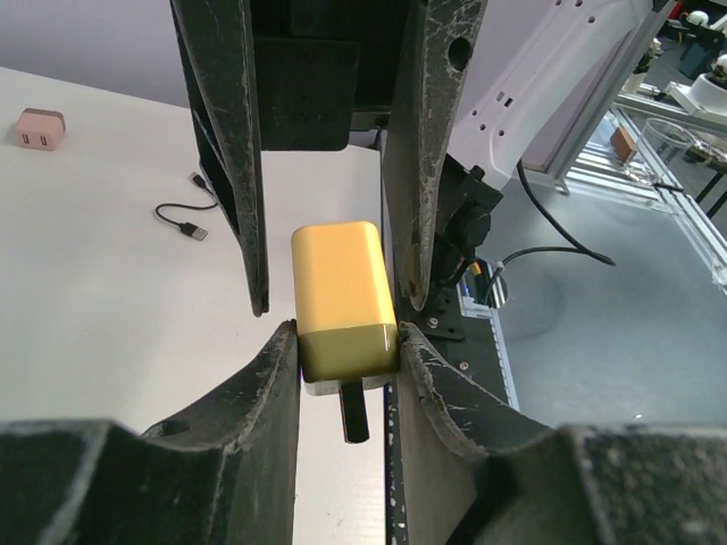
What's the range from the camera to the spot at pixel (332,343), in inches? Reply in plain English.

The camera sees the spot at pixel (332,343) at a depth of 4.9 inches.

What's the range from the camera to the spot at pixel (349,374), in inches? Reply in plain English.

The camera sees the spot at pixel (349,374) at a depth of 4.0 inches.

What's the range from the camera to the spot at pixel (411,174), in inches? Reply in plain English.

The camera sees the spot at pixel (411,174) at a depth of 6.3 inches.

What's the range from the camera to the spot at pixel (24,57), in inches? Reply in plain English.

The camera sees the spot at pixel (24,57) at a depth of 27.0 inches.

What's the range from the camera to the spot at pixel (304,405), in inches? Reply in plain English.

The camera sees the spot at pixel (304,405) at a depth of 3.3 inches.

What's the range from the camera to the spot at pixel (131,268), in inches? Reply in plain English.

The camera sees the spot at pixel (131,268) at a depth of 18.5 inches.

